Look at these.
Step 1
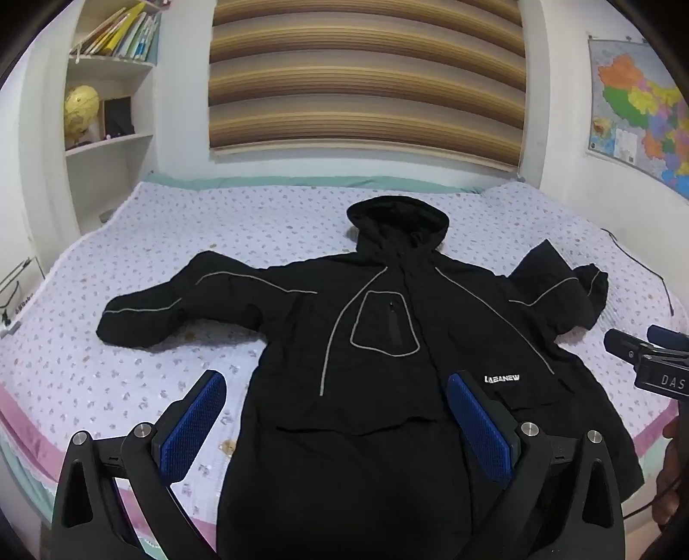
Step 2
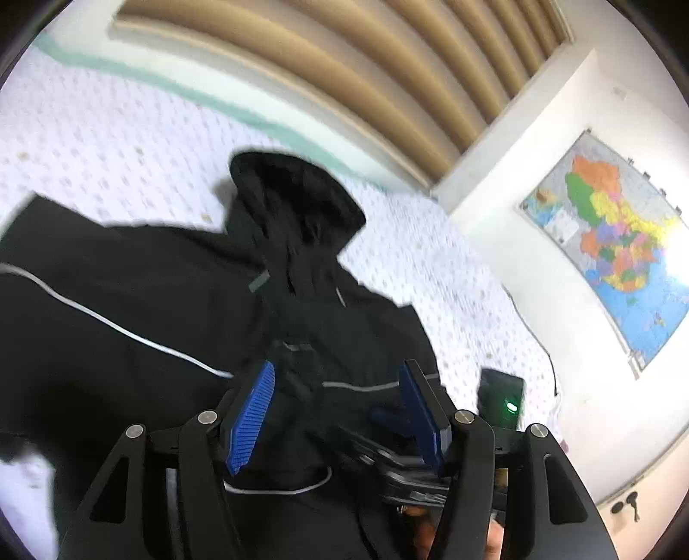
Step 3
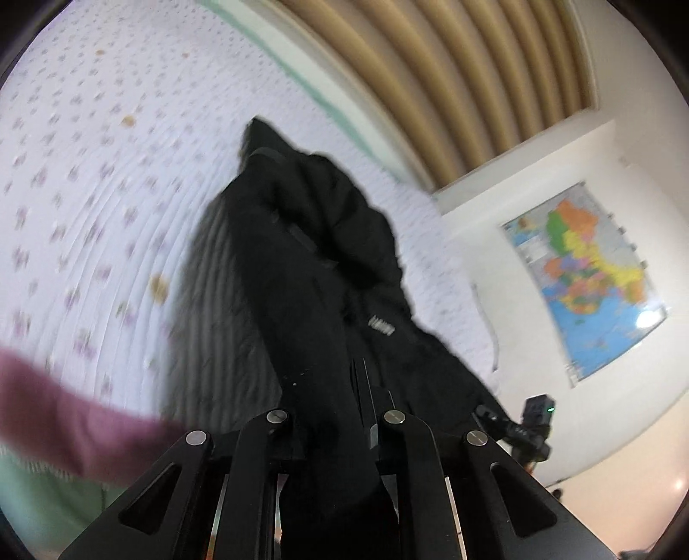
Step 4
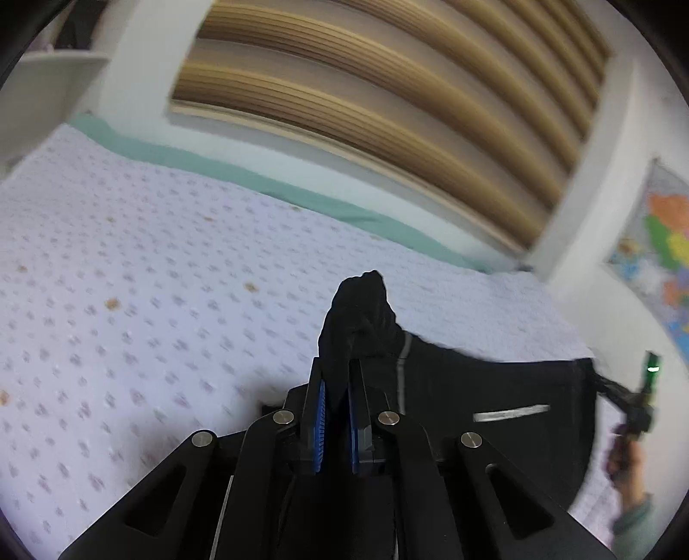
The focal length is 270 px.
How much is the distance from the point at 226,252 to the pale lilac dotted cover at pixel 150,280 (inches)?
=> 6.0 inches
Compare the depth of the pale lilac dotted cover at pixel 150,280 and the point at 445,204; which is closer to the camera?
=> the pale lilac dotted cover at pixel 150,280
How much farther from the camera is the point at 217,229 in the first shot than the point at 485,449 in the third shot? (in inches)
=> 25.1 inches
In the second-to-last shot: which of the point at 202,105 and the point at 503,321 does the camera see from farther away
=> the point at 503,321
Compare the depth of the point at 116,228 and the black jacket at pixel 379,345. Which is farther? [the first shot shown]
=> the point at 116,228
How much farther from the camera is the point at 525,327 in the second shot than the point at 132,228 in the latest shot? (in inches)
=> 15.7 inches
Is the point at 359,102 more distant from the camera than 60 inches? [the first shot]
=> no
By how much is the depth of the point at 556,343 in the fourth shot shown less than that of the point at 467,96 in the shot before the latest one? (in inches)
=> 8.1 inches
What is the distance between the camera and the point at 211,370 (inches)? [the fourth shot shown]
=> 10.9 inches
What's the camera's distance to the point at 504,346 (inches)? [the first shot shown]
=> 13.5 inches
